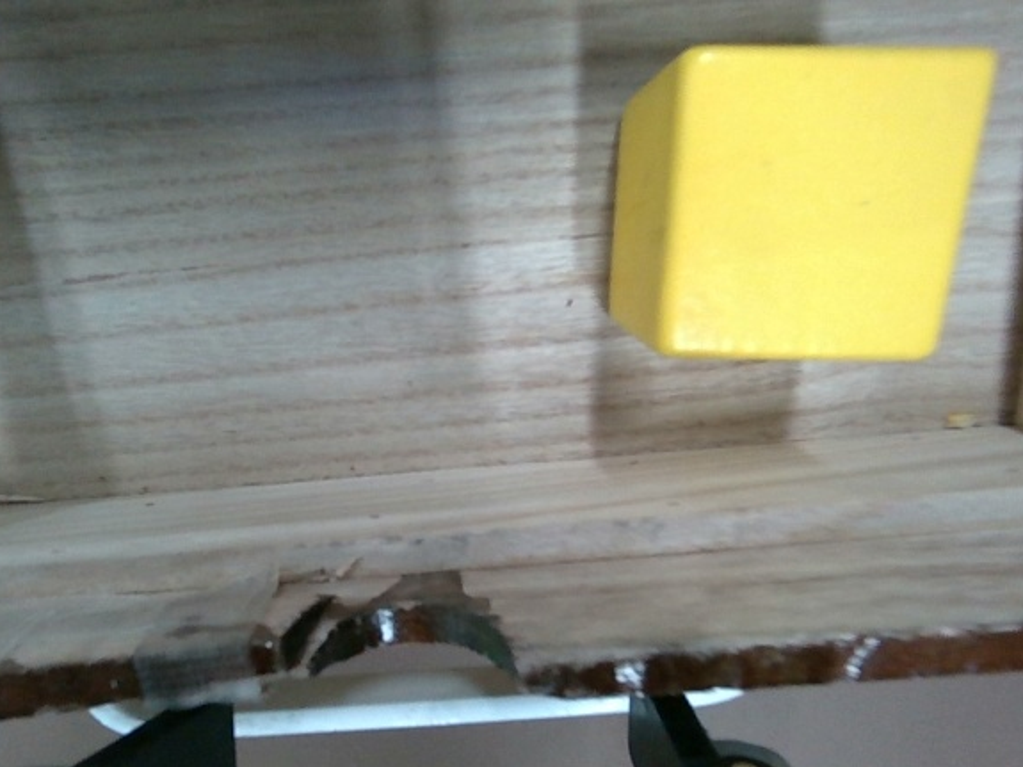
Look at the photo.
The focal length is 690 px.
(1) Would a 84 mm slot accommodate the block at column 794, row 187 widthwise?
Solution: yes
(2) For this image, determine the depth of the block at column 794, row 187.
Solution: It's roughly 11.2 cm from the lens.
